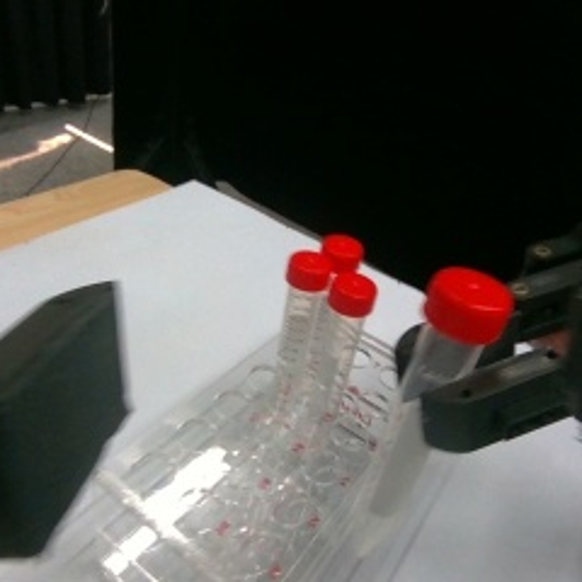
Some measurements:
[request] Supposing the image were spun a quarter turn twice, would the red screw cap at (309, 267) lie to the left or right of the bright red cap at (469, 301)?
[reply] right
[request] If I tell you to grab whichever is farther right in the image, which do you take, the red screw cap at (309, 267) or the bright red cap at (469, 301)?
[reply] the bright red cap
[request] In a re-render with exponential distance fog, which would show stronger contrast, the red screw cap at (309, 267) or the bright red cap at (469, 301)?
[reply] the bright red cap
